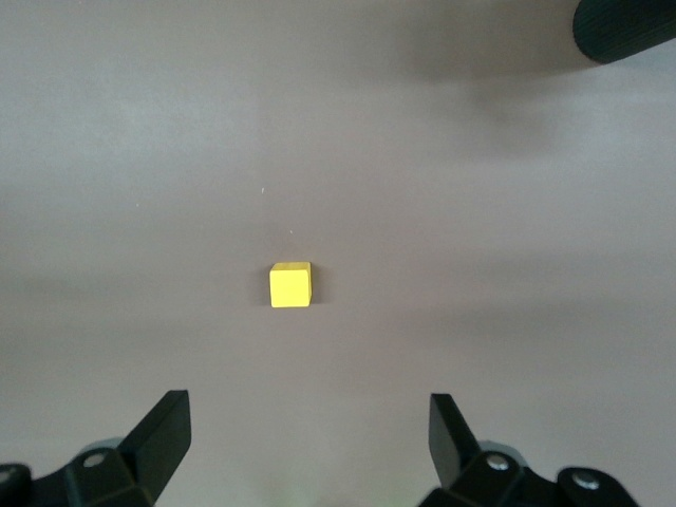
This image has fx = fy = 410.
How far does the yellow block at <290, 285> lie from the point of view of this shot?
52.7 cm
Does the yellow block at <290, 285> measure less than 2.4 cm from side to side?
no
